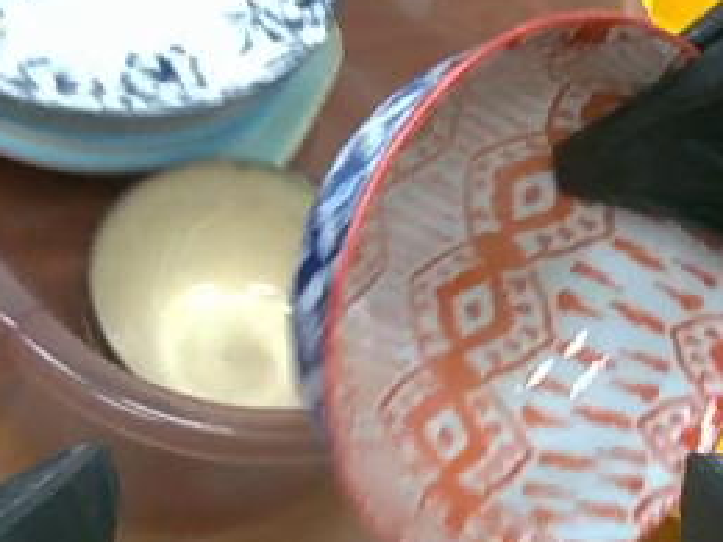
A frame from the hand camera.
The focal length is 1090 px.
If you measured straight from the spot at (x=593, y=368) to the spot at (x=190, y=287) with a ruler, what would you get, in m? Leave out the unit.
0.252
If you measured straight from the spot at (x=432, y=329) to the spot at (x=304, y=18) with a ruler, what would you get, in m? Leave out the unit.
0.284
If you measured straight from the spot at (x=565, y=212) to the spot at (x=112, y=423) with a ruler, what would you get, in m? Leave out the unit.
0.134
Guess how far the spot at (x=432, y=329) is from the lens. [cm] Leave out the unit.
24.9
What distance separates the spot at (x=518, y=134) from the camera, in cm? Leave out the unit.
24.0
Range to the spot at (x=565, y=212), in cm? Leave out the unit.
25.5
